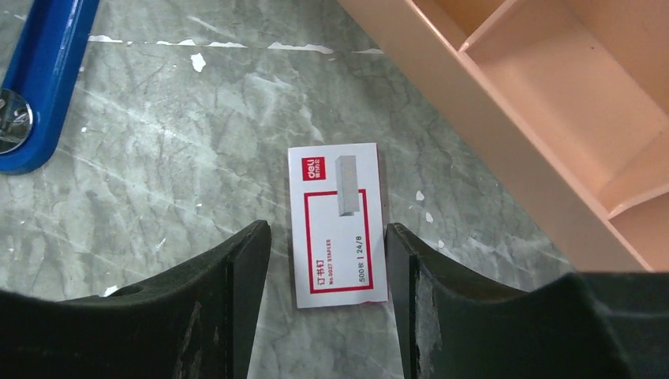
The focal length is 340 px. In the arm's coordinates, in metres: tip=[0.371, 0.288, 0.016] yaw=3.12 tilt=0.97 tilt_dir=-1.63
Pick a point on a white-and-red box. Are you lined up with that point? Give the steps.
White-and-red box: at (335, 185)
Where the gripper would land, going straight down: (327, 230)
Gap right in the picture ~ 0.004 m
Gap up in the picture ~ 0.020 m
Picture right, in the arm's axes = (cos(yaw), sin(yaw)) = (cos(3.12), sin(3.12)) = (-1.000, 0.022)
Picture up, in the arm's axes = (-sin(yaw), cos(yaw)) = (-0.022, -1.000)
Move = gap right * picture right + gap up * picture up = 0.004 * (-1.000, 0.022) + 0.020 * (-0.022, -1.000) = (-0.004, -0.020) m
New position = tip + move = (0.371, 0.288) + (-0.004, -0.020) = (0.367, 0.268) m
Length of the move = sqrt((-0.004)**2 + (-0.020)**2) = 0.02040 m
Lined up (within 0.02 m)? 0.02040 >= 0.02, so no
